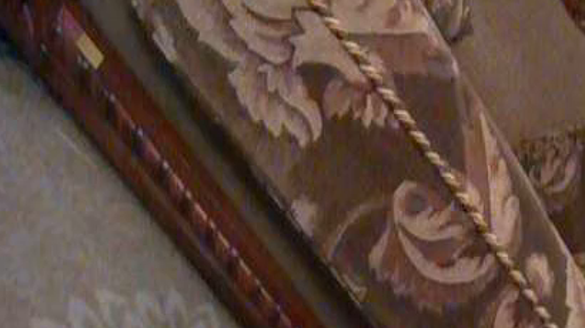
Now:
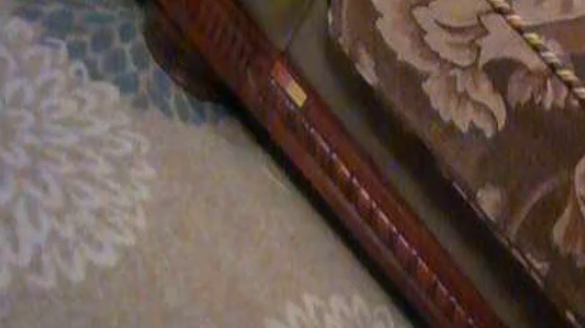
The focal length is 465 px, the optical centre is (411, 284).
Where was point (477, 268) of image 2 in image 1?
[304, 278]
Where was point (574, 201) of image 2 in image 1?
[392, 227]
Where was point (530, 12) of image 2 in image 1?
[351, 18]
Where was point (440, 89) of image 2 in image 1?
[248, 83]
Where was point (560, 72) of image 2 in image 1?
[380, 89]
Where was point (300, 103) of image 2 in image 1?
[95, 63]
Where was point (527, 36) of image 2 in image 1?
[346, 44]
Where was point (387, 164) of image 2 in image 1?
[204, 152]
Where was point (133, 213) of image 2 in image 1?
out of view
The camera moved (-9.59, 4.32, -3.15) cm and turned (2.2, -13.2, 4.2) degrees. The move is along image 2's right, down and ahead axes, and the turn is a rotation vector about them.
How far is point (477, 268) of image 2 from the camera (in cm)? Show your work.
In image 1: (304, 278)
Lens distortion: small
With the camera's turn undone = (304, 278) rotated by (-2.2, 13.2, -4.2) degrees = (413, 300)
Shift in x = 413 - 477 = -64 px
Pixels from centre = 413 - 411 = 2 px
Depth = (focal length * move right - pixels from centre * move ahead) / shift = (465 * (-9.59) - 2 * (-3.15)) / (-64) = (-4459.35 - (-6.3)) / (-64) = -4453.05 / (-64) = 69.6 cm
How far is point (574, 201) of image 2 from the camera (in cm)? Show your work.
In image 1: (392, 227)
Lens distortion: small, but non-square pixels can throw off triangulation
Depth: about 55.0 cm
